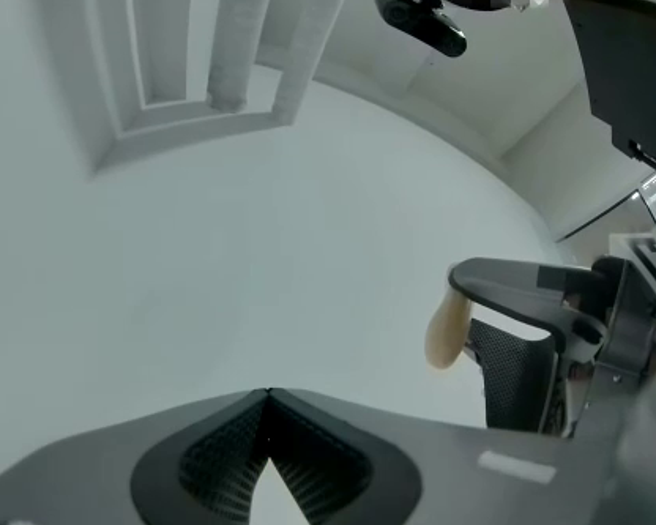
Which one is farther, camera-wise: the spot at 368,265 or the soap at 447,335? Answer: It's the spot at 368,265.
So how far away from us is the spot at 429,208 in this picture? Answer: 92.9 cm from the camera.
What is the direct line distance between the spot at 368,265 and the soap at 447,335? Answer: I'd say 48.0 cm.
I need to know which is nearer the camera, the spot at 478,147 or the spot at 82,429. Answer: Going with the spot at 82,429.
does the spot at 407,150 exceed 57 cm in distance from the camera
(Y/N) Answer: Y
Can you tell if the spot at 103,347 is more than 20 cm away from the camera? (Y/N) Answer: Y
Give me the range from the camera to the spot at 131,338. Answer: Looks like 32.3 cm.
